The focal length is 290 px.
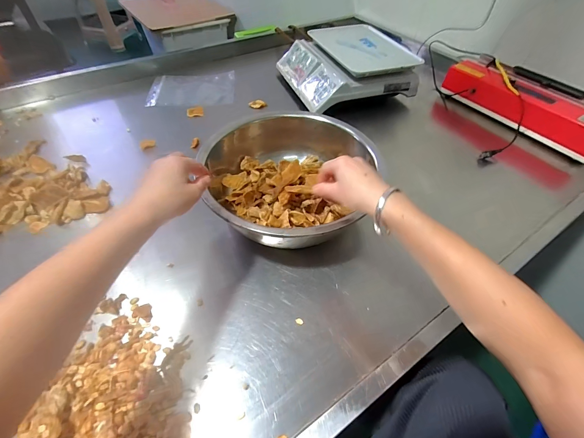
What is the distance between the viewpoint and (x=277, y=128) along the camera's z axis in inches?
26.35

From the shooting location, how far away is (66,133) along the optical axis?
0.763 m

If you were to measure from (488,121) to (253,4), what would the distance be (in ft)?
5.713

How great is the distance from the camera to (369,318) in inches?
18.42

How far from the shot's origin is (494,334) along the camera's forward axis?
0.287 meters

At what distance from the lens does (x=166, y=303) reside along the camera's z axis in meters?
0.480

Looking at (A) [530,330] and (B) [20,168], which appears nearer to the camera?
(A) [530,330]

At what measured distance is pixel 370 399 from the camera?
0.352 metres

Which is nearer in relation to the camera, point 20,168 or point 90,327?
point 90,327

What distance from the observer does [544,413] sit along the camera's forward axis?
0.245 m

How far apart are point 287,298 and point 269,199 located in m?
0.194

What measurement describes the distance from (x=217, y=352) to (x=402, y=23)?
135.2 centimetres

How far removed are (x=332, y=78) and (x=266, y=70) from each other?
0.345 m

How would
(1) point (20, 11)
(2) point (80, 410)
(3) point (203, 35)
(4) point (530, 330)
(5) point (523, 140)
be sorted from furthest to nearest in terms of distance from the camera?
(3) point (203, 35), (1) point (20, 11), (5) point (523, 140), (2) point (80, 410), (4) point (530, 330)

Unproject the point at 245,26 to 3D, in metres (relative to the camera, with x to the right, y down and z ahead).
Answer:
(-0.328, -1.371, 2.067)

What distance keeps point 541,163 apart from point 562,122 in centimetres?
11.9

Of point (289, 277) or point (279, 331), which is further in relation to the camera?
point (289, 277)

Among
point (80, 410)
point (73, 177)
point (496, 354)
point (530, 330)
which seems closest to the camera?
point (530, 330)

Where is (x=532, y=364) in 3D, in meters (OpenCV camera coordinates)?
(0.215, 0.130, 0.259)

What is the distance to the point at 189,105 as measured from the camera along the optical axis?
2.891 feet

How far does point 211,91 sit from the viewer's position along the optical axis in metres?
0.918

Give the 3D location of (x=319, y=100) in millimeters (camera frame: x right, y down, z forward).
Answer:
(77, -329, 808)

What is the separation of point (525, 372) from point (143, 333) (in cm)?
47.5
